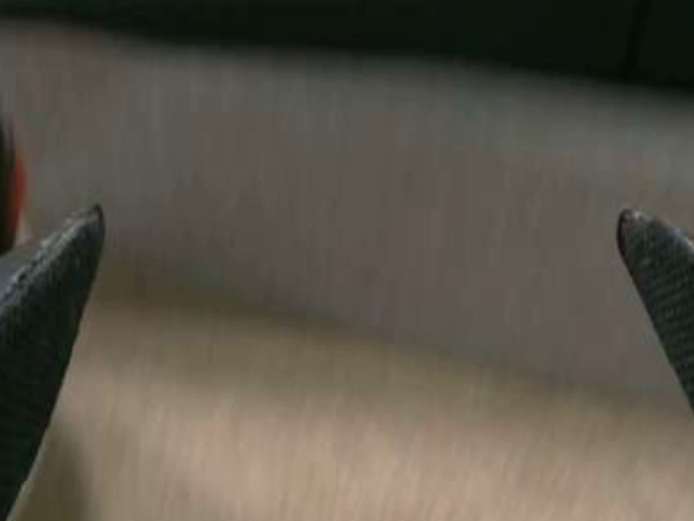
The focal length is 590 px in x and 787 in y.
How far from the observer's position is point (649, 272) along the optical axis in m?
0.118

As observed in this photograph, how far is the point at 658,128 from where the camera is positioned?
1.263 ft

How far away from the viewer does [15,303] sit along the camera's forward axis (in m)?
0.086

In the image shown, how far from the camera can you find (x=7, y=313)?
84 millimetres

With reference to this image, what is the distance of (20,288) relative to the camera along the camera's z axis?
89 mm
